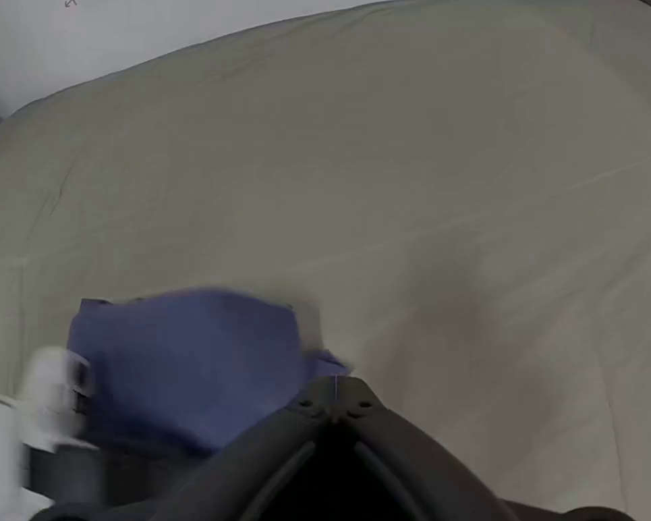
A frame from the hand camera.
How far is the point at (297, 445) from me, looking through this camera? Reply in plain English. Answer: In this image, the depth of the point at (297, 445) is roughly 3.0 inches.
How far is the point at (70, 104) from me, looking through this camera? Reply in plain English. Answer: In this image, the depth of the point at (70, 104) is roughly 33.9 inches.
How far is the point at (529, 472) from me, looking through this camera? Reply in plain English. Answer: In this image, the depth of the point at (529, 472) is roughly 7.2 inches.
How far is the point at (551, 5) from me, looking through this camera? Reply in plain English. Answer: In this image, the depth of the point at (551, 5) is roughly 23.6 inches.
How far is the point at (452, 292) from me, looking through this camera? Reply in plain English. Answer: In this image, the depth of the point at (452, 292) is roughly 10.6 inches.
